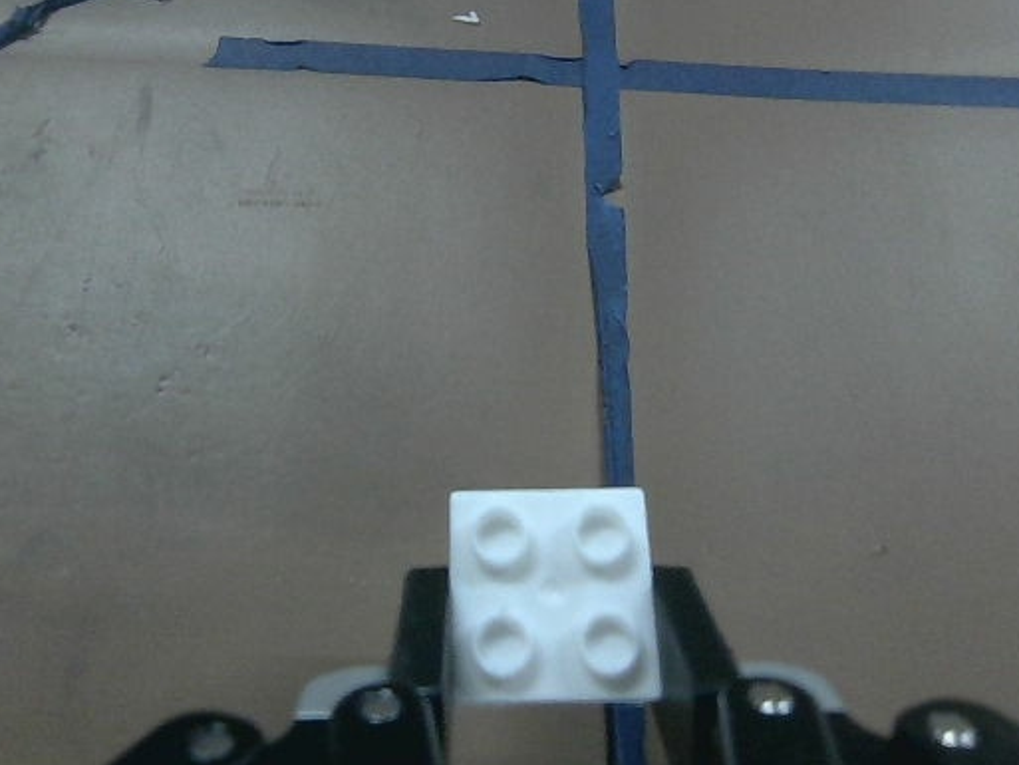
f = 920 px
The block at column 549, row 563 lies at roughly 14.3 cm from the camera.
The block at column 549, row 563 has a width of 3.1 cm.
